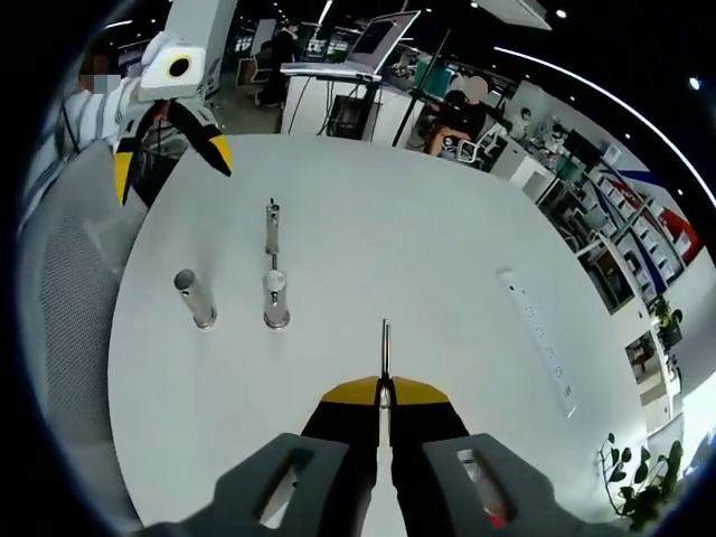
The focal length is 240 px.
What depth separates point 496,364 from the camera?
0.860 ft

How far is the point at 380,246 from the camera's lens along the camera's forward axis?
323 millimetres

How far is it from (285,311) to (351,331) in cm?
6.8

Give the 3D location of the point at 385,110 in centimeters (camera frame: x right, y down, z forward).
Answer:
(9.7, -131.0, 157.2)

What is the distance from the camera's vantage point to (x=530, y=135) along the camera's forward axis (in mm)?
3599

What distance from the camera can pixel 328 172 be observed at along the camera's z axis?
0.404 m

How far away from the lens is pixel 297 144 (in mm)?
447

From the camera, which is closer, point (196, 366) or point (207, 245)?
point (196, 366)

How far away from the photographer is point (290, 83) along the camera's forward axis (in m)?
1.316

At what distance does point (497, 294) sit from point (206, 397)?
0.400m

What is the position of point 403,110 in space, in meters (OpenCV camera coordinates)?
(0.240, -1.313, 1.566)

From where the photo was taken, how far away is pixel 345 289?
0.864ft

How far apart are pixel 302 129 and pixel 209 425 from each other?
6.894 ft

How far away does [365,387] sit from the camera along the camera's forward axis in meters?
0.098

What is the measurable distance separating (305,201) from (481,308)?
0.299 metres

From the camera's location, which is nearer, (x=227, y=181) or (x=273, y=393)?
(x=273, y=393)

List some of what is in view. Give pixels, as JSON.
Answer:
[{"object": "cotter pin", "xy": [383, 349]}]

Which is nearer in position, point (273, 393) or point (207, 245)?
point (273, 393)
